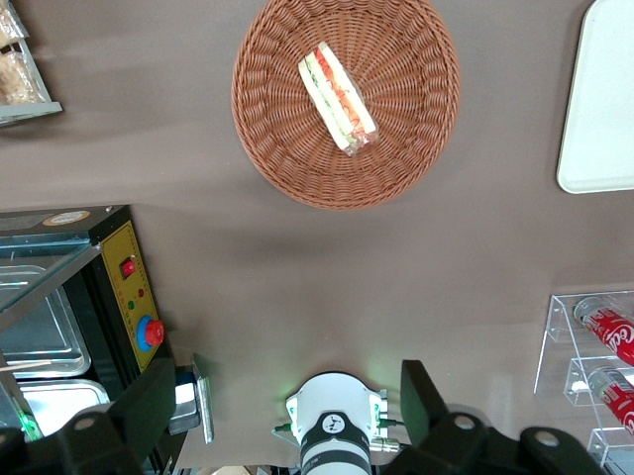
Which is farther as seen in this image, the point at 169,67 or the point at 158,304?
the point at 158,304

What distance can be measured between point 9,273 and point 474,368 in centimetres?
75.2

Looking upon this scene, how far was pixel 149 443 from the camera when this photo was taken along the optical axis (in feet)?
0.416

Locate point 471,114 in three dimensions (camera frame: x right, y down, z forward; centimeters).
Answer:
(21.9, -18.6, 55.3)

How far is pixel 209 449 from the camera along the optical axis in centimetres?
84.2

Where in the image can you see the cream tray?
(598, 109)

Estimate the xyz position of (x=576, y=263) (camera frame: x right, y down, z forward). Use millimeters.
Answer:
(434, 36, 647)

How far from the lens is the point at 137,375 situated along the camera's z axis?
59.0 centimetres

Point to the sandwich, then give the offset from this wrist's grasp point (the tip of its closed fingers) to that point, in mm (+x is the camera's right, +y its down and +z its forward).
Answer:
(337, 94), offset (33, -230, 295)

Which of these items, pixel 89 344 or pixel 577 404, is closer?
pixel 89 344

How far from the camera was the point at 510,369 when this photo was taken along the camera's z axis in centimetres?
74.0

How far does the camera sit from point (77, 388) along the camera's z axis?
0.567m

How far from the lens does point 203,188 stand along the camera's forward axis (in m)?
0.603

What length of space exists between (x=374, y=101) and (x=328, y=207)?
159mm

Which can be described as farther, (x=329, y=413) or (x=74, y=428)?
(x=329, y=413)

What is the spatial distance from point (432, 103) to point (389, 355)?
45.7 cm

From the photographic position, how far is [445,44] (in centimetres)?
46.7

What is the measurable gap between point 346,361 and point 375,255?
23.0 centimetres

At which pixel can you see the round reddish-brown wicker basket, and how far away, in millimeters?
(278, 148), 556 millimeters

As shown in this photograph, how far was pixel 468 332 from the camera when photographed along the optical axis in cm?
70.7
